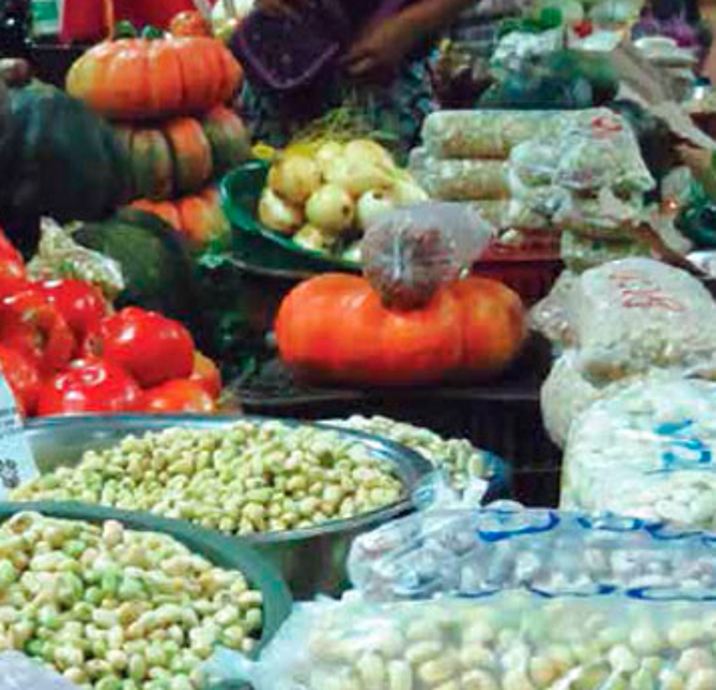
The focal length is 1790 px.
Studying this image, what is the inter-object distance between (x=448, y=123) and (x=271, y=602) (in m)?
1.54

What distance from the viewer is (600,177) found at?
2.29 m

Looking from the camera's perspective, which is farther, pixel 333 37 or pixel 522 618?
pixel 333 37

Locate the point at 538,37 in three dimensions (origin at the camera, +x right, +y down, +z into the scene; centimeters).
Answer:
(37, -63, 369)

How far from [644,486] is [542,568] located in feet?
0.62

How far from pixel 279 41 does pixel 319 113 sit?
164 millimetres

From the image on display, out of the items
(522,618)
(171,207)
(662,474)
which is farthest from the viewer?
(171,207)

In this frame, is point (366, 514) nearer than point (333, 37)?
Yes

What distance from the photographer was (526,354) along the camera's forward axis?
215 centimetres

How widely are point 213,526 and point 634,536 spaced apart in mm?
447

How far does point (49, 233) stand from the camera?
2.46 meters

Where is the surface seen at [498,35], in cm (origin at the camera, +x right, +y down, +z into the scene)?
(32, -72, 414)

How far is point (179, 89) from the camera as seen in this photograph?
3.26m

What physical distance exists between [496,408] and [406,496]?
1.90 feet

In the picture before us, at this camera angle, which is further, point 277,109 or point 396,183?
point 277,109

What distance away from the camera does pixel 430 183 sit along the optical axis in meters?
2.65

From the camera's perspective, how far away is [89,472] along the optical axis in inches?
61.2

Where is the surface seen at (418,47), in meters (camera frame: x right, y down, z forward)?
(0.12, -0.58, 3.46)

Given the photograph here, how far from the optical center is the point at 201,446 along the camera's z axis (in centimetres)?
157

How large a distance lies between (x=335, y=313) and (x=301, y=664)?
107 centimetres

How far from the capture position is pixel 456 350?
2.03 metres

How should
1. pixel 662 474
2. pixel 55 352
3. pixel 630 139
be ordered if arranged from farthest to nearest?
1. pixel 630 139
2. pixel 55 352
3. pixel 662 474

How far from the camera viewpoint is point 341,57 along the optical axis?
3.44m
